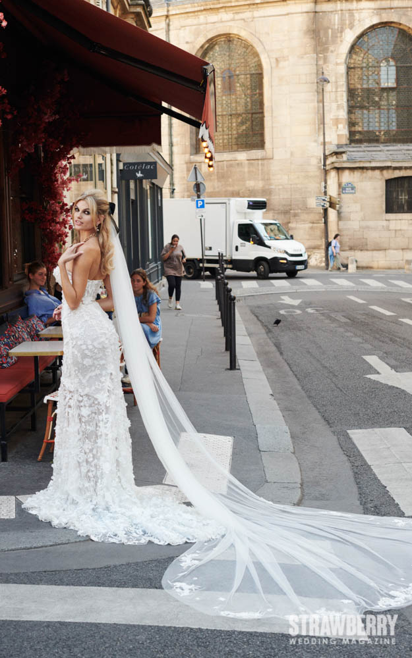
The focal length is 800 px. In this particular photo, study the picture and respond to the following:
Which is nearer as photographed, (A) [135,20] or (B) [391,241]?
(A) [135,20]

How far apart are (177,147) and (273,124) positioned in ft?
17.6

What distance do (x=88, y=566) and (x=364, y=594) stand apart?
1.49 meters

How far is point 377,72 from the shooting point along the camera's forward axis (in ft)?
136

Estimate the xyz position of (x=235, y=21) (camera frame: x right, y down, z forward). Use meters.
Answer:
(1.52, -16.16, 41.78)

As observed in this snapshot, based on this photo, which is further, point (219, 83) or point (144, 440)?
point (219, 83)

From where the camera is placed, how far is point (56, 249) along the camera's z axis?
10.3m

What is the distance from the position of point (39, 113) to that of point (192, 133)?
35.8 m

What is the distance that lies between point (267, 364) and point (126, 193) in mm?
9722

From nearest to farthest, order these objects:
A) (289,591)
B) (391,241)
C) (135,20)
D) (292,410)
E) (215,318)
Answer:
1. (289,591)
2. (292,410)
3. (215,318)
4. (135,20)
5. (391,241)

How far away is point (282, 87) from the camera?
137ft

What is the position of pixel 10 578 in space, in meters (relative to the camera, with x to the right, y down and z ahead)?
(-1.03, 1.31, 4.19)

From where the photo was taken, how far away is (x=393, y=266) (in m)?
39.0

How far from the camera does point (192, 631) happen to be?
351 centimetres

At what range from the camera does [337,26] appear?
1612 inches

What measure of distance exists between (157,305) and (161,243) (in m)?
20.7

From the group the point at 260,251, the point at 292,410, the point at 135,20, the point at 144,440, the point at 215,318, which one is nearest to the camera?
the point at 144,440

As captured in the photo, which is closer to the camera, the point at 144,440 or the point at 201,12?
the point at 144,440

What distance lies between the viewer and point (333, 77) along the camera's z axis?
40.9 metres

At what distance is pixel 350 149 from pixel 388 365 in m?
30.7

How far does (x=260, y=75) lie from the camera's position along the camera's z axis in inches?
1662

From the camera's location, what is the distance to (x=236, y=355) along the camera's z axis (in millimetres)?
12570

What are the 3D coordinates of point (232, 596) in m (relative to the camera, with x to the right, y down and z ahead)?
(0.13, 1.28, 3.82)
